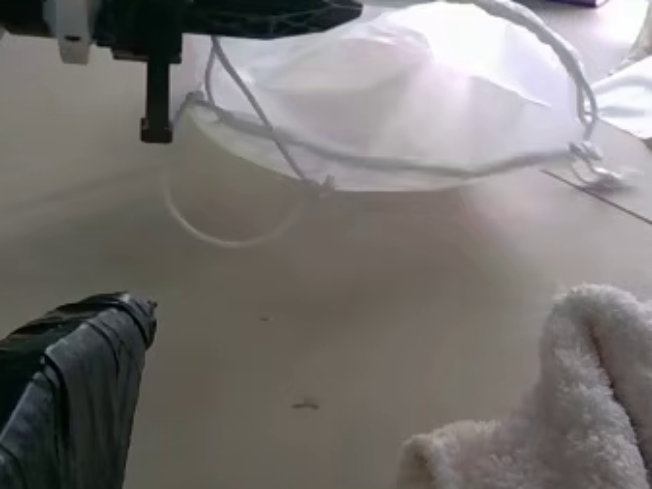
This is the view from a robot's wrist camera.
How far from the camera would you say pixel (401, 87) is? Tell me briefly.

It's about 0.35 m away.

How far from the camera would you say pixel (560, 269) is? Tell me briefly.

It's about 0.32 m away.

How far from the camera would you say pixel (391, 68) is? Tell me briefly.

It's about 0.35 m away.

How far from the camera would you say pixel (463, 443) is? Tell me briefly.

It's about 0.17 m away.

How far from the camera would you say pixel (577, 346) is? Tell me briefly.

It's about 0.17 m away.

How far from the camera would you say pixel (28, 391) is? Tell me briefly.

It's about 0.07 m away.

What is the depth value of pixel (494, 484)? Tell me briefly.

About 0.16 m.

